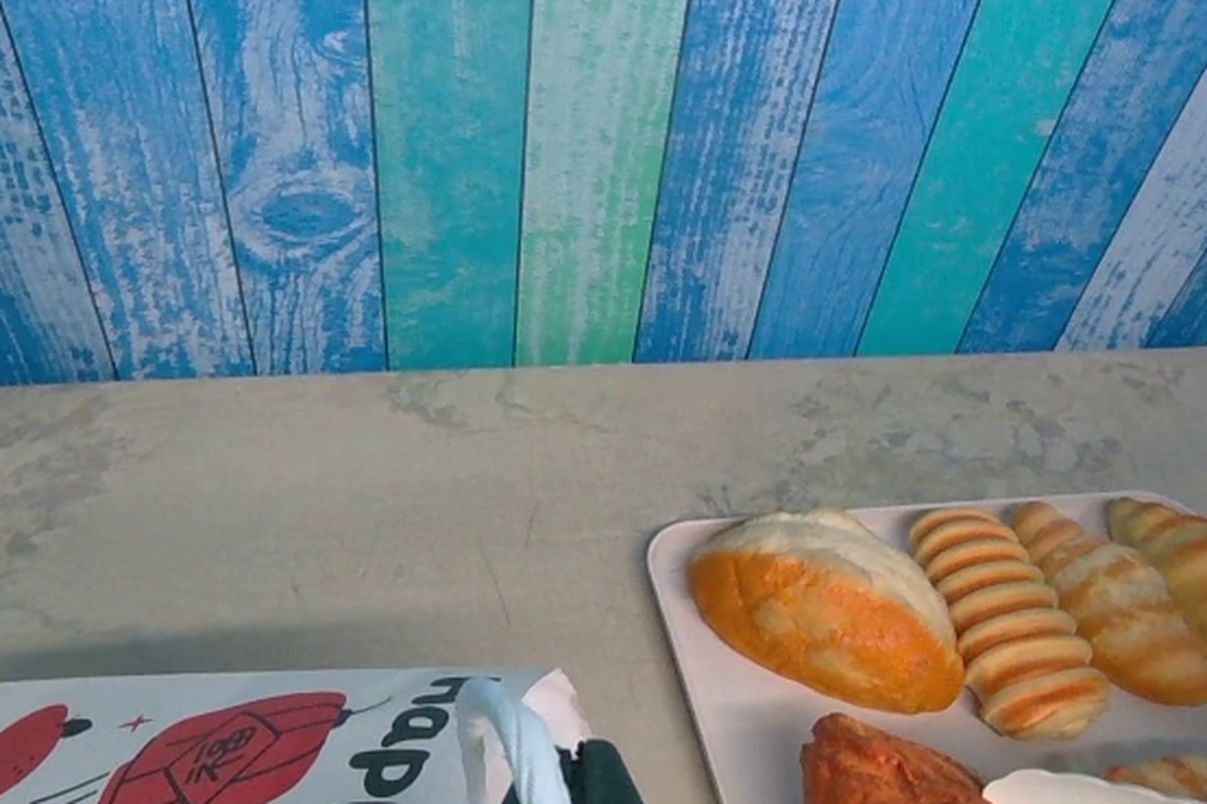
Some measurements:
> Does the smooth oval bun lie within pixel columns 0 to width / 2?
No
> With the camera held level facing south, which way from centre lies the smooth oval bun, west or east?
West
